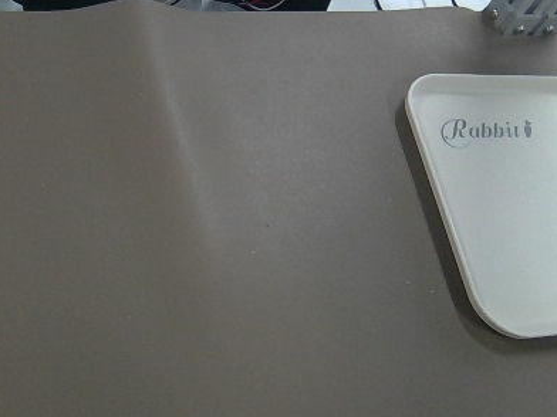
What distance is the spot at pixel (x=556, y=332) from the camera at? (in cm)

46.4 centimeters.

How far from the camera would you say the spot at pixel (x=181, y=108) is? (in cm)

47.6 centimeters.

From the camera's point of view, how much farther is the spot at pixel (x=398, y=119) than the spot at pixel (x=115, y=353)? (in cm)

15.7 centimeters.

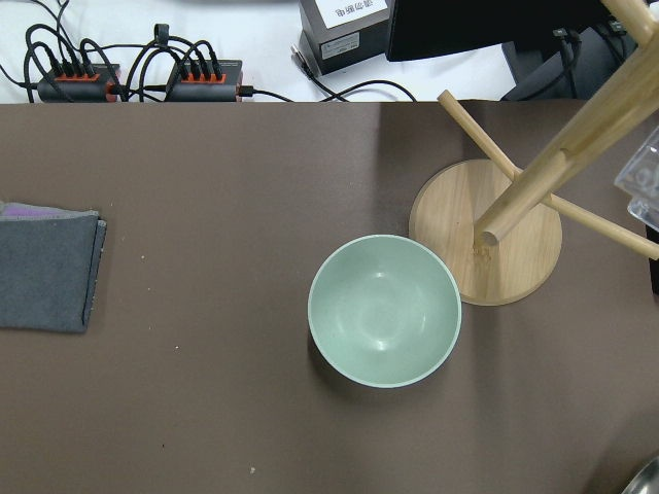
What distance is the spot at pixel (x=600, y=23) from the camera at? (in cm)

58.9 centimeters.

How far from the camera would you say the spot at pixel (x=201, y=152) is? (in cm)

52.3 centimeters.

